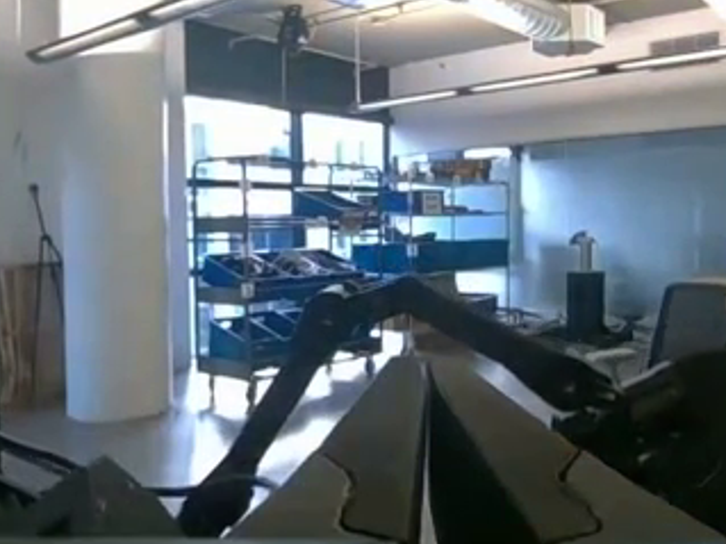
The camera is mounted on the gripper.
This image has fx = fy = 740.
> Measure the spot at 23,292 to the spot at 130,231, straight line. (Unit: meters)
0.88 m
> The spot at 349,89 or the spot at 130,231, farther from camera?
The spot at 349,89
> How far is the spot at 208,219 from where the picture was taken (meters)?
5.14 m
> Checking: how far is the spot at 5,87 from my camera right now (meters)?
4.48 m
> Tell me the distance from the camera to the spot at 208,158. (Unit: meters)
5.05 m
> How much distance separates the camera from the spot at 23,310 (meters)?
4.71 m
> What's the range from the camera to the spot at 23,292 (meters)?
4.70 m
